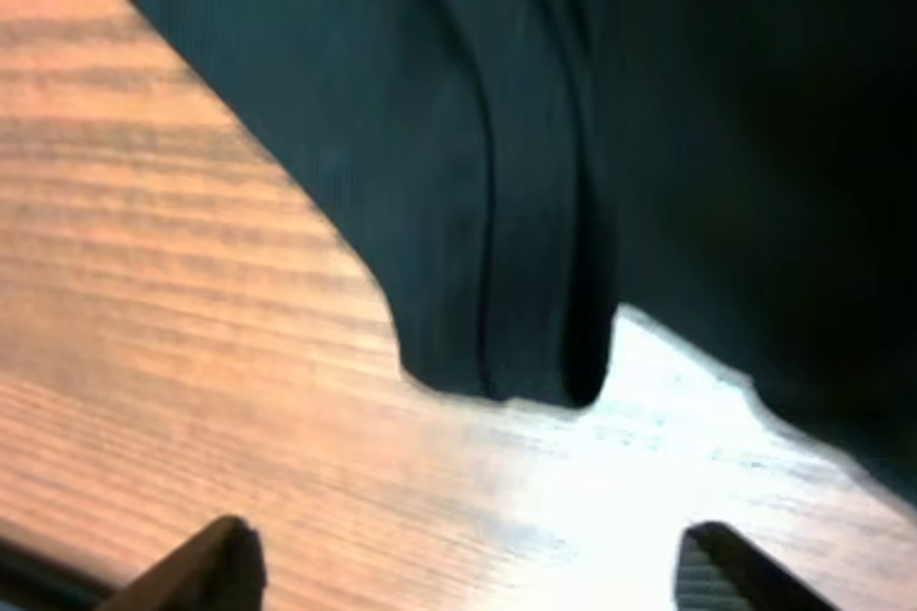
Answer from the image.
### How far ahead of the fingertips is the garment at pixel <797, 85>, measured along the gripper's pointing direction (mm)? A rough figure will do. Write numbers in words.
forty-two millimetres

### Q: in the gripper frame, how should the end effector translate to align with the garment at pixel <797, 85> (mm)? A rough figure will do. Write numbers in words.
forty-six millimetres to the right, forty-eight millimetres up

